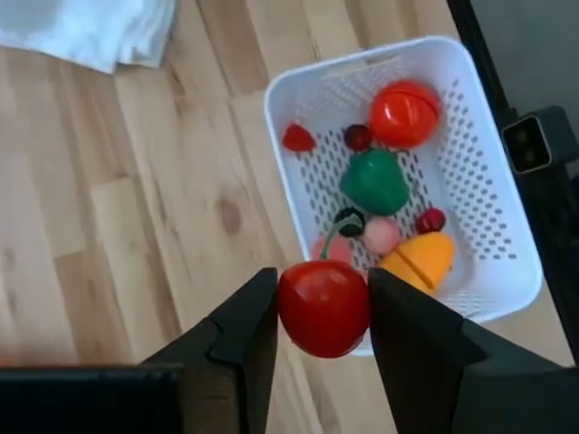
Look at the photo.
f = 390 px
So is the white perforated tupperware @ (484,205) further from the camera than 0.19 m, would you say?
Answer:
yes
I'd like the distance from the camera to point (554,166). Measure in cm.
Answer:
about 30.7 cm
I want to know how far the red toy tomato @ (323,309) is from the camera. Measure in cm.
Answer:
about 8.9 cm
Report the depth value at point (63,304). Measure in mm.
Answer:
about 325 mm
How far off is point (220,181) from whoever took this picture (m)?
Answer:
about 0.342 m
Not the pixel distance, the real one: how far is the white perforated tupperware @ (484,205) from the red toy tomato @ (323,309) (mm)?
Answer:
about 249 mm
